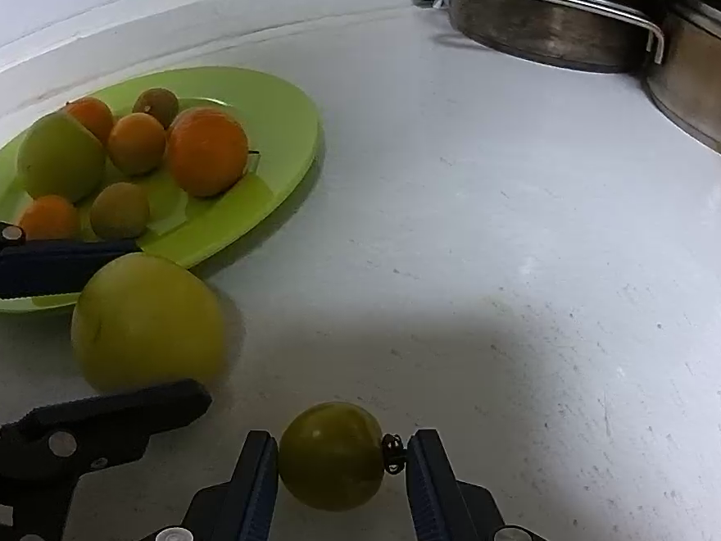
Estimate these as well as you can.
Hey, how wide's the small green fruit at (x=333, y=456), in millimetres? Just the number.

27

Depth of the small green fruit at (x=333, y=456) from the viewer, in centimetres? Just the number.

11.5

